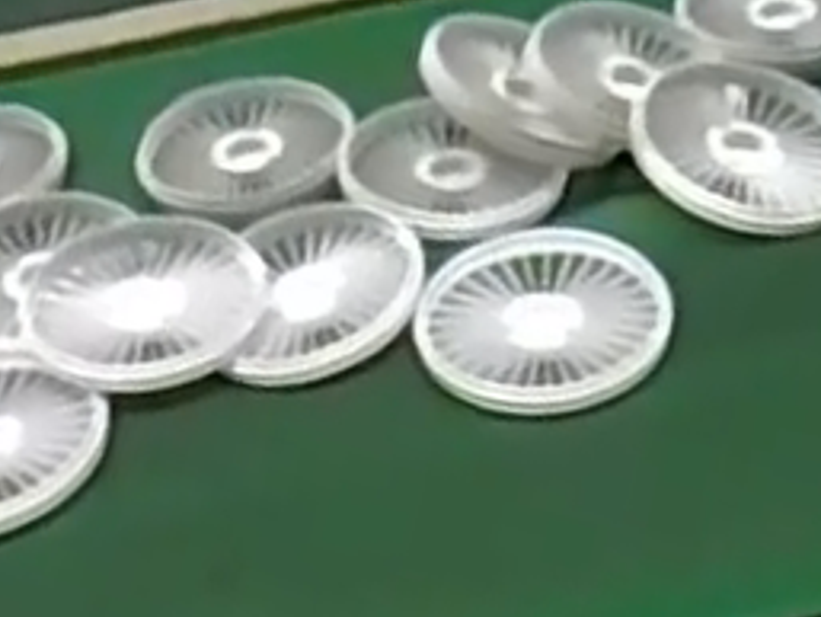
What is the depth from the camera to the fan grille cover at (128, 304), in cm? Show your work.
Opposite edges: (18, 304), (266, 304)
Physical size parallel to the image plane ≈ 9.1 cm
Size in the image = 266 - 18 = 248 px
Focal length ≈ 1870 px
Distance = focal length · physical size / size in the image = 1870 · 9.1 / 248 = 68.6 cm
